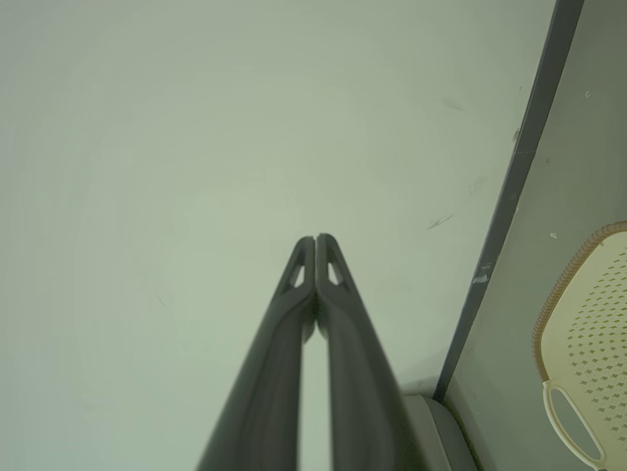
Prompt: what is distance of the point at 587,302 to the camera
(Unit: cm) Just the number.
Response: 43.6

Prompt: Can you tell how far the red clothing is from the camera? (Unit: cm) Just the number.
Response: Can't see any red clothing

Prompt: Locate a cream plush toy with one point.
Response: Not in the image

Prompt: How far into the scene is the point at 597,420, counting from the camera? (Unit: cm) Just the number.
Response: 40.3

